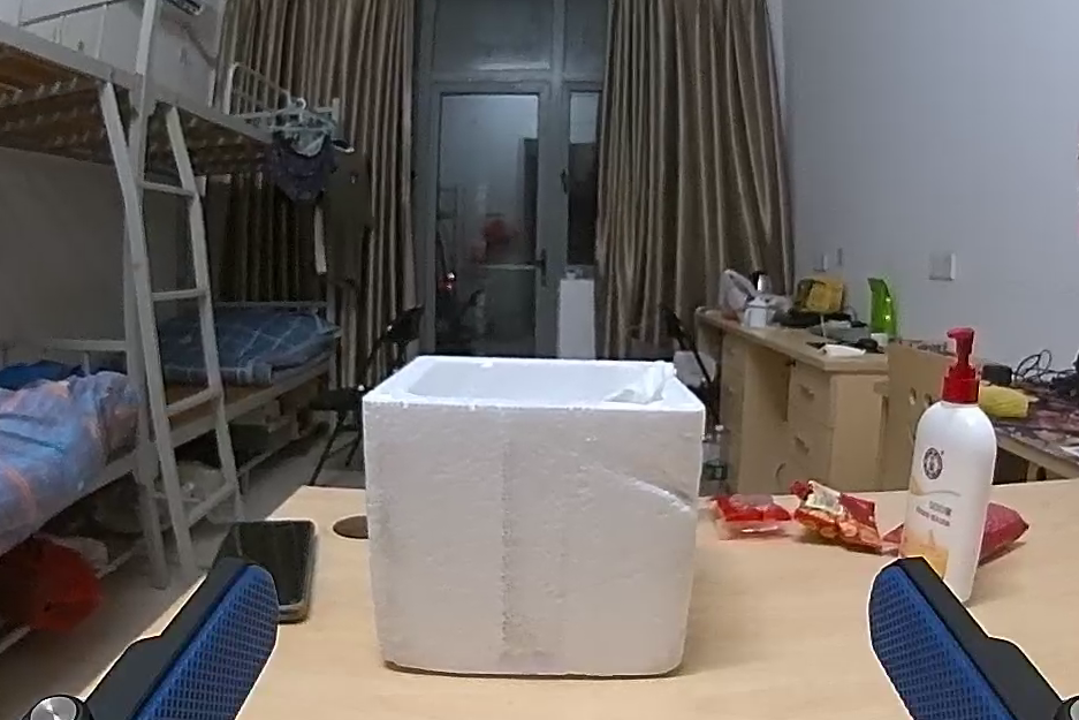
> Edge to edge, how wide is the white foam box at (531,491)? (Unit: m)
Approximately 0.173m.
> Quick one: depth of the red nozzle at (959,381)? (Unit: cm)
Approximately 44.4cm.
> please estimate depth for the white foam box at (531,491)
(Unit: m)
Approximately 0.359m.
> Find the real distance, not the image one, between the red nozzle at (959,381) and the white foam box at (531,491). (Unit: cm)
Approximately 30.9cm.
